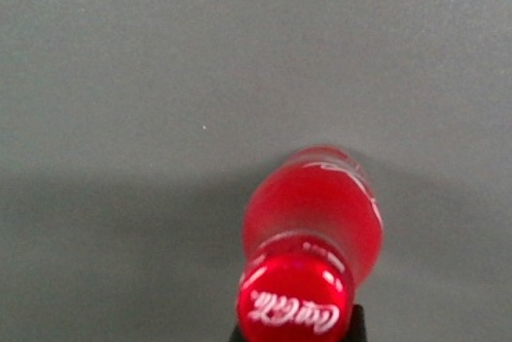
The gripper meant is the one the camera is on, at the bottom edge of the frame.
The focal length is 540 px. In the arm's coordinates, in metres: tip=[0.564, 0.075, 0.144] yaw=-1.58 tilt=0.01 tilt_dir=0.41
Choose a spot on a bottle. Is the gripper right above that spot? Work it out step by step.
Bottle: at (305, 292)
Going straight down, the gripper lands at: (314, 212)
Gap right in the picture ≈ 0.005 m
Gap up in the picture ≈ 0.023 m (measured in the arm's xy plane; from this camera angle, the point appears below the landing spot)
Picture right, in the arm's axes = (cos(yaw), sin(yaw)) = (cos(-1.58), sin(-1.58)) = (-0.009, -1.000)
Picture up, in the arm's axes = (-sin(yaw), cos(yaw)) = (1.000, -0.009)
Move = gap right × picture right + gap up × picture up = 0.005 × (-0.009, -1.000) + 0.023 × (1.000, -0.009) = (0.023, -0.005) m
Target = tip + move = (0.564, 0.075) + (0.023, -0.005) = (0.587, 0.070) m
Distance to move = √(0.023² + (-0.005)²) = 0.024 m
Lined up (within 0.02 m)? 0.024 ≥ 0.02, so no
